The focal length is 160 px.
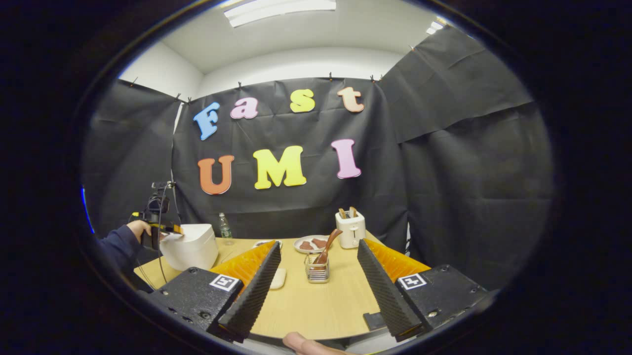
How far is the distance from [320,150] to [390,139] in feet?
1.785

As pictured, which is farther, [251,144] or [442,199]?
[251,144]

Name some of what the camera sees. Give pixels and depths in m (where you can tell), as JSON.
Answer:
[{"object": "wire chopstick holder", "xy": [316, 269]}, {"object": "wooden spoon", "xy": [328, 245], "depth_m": 0.499}]

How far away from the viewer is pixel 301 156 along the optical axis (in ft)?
3.497

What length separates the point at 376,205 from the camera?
3.401ft

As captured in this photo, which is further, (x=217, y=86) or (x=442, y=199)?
(x=217, y=86)

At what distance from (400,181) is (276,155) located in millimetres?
911

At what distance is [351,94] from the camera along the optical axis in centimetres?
111.3

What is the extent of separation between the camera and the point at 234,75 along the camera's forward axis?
105.5cm

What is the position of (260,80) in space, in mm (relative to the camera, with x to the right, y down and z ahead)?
(-531, -1061, 1113)

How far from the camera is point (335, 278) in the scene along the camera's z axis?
1.466 feet

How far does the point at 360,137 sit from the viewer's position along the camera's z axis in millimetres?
1056

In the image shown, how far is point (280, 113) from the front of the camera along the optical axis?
1.083m

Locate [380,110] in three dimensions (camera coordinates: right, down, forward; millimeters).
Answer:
(512, -650, 1086)

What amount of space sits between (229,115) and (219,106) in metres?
0.150

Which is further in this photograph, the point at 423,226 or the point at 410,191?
the point at 410,191

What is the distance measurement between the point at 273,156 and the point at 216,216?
64.7 centimetres

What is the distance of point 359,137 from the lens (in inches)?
41.58
